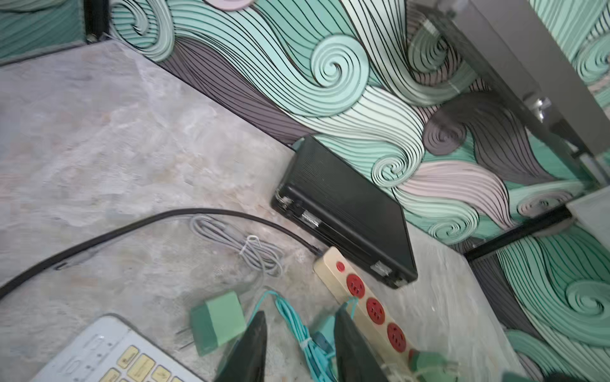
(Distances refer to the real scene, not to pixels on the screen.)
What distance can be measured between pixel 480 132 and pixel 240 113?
593mm

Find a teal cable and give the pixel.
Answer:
(291, 317)

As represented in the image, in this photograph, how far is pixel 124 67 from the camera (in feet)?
1.263

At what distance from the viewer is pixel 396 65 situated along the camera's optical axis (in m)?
0.451

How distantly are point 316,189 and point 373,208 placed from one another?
0.485ft

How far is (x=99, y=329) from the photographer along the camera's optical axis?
182mm

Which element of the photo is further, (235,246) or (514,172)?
(514,172)

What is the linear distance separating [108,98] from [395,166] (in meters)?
0.629

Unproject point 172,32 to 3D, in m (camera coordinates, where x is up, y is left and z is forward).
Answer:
(0.308, 0.261, 0.434)

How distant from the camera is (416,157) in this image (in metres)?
0.581

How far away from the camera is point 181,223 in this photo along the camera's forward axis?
276 millimetres

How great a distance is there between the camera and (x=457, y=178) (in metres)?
0.611

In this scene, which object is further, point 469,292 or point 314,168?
point 469,292

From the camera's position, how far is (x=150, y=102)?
1.210ft

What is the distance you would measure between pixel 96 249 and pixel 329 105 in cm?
47.3

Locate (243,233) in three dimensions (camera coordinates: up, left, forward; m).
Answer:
(-0.053, 0.085, 0.316)

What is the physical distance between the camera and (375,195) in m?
0.487

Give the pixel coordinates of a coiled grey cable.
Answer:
(237, 244)

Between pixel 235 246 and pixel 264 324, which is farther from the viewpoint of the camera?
pixel 235 246
